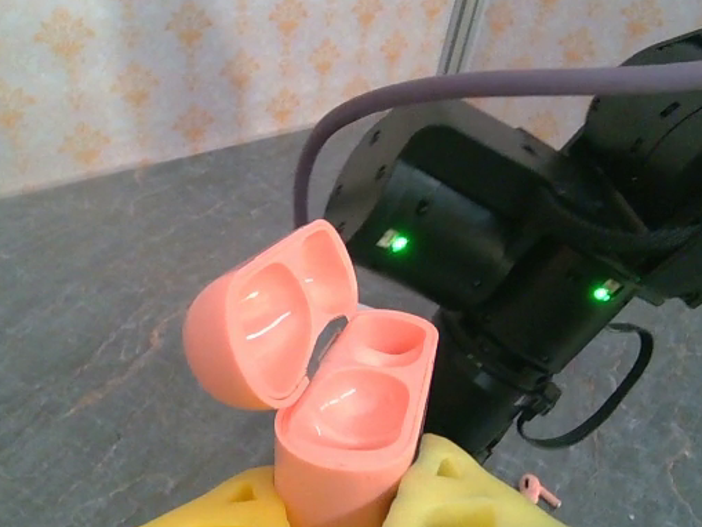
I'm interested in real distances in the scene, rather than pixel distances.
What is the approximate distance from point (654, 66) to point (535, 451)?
1.206ft

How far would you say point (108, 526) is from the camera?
0.341m

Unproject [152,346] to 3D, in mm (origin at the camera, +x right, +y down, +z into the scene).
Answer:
(-173, 73, 462)

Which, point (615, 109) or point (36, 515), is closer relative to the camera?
point (615, 109)

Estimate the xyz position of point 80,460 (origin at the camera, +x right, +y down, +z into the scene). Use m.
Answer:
(-0.193, 0.141, 0.372)

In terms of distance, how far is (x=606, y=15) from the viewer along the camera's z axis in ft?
2.543

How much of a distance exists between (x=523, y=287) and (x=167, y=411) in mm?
309

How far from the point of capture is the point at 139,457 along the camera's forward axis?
1.253ft

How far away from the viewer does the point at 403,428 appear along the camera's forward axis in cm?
8.0

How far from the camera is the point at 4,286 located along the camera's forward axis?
1.599 ft

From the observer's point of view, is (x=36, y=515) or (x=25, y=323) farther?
(x=25, y=323)

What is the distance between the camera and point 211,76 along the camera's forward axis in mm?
695

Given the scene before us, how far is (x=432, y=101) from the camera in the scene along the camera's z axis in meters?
0.179

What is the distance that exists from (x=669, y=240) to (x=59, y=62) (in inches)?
23.82

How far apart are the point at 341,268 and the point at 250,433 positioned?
0.331m

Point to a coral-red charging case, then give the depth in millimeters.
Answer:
(356, 428), 82 millimeters

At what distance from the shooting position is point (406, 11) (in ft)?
2.804

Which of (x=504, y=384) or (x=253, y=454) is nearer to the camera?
(x=504, y=384)
